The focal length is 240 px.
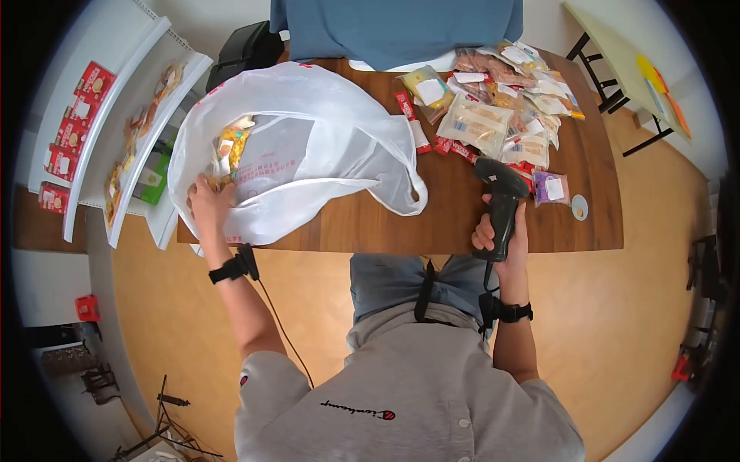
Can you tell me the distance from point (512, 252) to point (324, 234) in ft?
1.099

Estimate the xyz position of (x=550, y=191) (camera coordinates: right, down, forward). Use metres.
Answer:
(0.342, -0.072, 0.357)

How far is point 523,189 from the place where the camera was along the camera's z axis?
0.320 metres

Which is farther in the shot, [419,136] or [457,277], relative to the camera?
[457,277]

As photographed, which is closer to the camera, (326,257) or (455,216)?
(455,216)

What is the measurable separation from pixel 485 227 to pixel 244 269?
0.425 meters

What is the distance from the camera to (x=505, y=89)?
13.99 inches

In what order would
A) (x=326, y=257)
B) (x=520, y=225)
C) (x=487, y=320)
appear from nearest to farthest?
(x=520, y=225) < (x=487, y=320) < (x=326, y=257)

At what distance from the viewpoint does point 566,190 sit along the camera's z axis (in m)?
0.368

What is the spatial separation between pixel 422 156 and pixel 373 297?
33.3 cm

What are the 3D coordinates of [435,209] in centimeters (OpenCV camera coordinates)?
(11.4, -3.7, 42.6)

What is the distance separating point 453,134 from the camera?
380 mm

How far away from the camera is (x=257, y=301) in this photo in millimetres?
378

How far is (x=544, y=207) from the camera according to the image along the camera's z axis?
39.3 cm

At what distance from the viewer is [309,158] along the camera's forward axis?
44.4 cm

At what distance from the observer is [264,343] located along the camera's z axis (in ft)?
1.131

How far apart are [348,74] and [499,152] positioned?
1.218ft

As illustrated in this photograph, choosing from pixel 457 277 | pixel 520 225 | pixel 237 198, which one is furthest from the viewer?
pixel 457 277

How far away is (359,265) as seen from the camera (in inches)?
22.92

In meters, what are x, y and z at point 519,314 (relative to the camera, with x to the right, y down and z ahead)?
(0.264, 0.154, 0.347)

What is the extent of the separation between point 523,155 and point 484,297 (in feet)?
0.930

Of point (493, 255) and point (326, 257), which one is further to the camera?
point (326, 257)

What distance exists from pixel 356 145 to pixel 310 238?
0.653 feet
